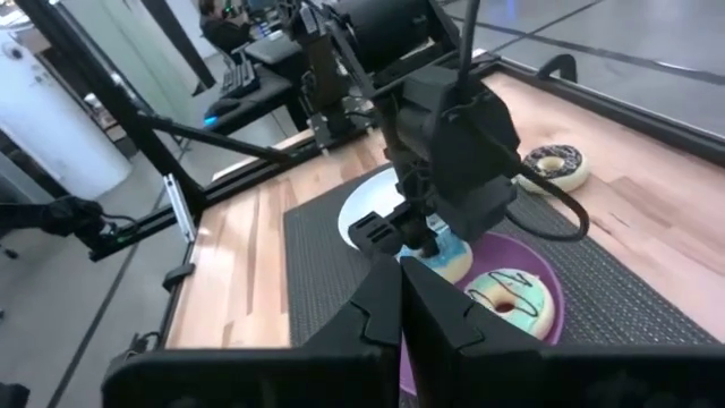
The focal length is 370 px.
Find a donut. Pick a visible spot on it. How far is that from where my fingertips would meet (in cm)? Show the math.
Where the fingertips would meet: pixel (401, 269), depth ≈ 10.9 cm
Donut: pixel (510, 290), depth ≈ 34.4 cm
Ahead = object depth − fingertip depth = 34.4 − 10.9 = 23.5 cm
Right of the fingertips ≈ 12.5 cm
Down from the fingertips ≈ 6.0 cm
Total distance = √(ahead² + right² + down²) = √(23.5² + 12.5² + 6.0²) = 27.3 cm
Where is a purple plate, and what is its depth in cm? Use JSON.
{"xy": [500, 251], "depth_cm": 40.8}
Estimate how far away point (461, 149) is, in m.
0.24
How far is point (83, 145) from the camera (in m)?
3.44
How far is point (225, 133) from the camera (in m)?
1.10
